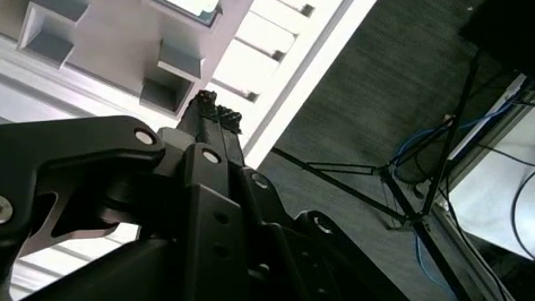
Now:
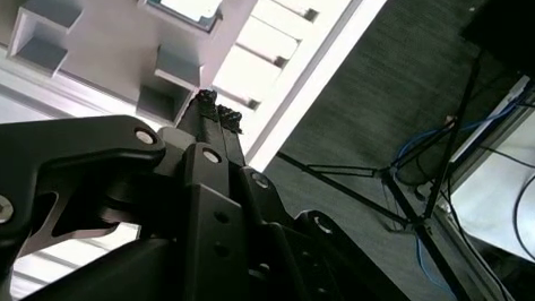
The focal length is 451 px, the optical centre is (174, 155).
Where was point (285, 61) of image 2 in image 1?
[282, 55]
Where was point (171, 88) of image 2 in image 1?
[173, 81]
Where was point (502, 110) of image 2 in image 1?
[499, 108]
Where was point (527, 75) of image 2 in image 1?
[524, 73]
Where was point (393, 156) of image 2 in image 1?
[391, 154]
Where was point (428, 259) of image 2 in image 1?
[427, 257]
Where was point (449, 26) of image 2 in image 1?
[447, 25]
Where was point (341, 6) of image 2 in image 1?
[335, 2]
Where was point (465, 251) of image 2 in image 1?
[464, 249]
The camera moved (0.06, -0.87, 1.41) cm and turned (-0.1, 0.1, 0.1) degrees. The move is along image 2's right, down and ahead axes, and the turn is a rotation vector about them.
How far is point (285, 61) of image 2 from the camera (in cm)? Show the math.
In image 1: (282, 55)
Lens distortion: small
Without the rotation = (282, 55) rotated by (0.1, -0.1, -0.1) degrees = (281, 54)
Disparity in y = 54 - 61 = -7 px, too small to triangulate
Estimated depth ~ 34.1 cm
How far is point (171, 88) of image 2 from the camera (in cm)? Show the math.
In image 1: (173, 81)
Lens distortion: small
Without the rotation = (173, 81) rotated by (0.1, -0.1, -0.1) degrees = (172, 80)
Disparity in y = 80 - 88 = -8 px, too small to triangulate
Estimated depth ~ 34.6 cm
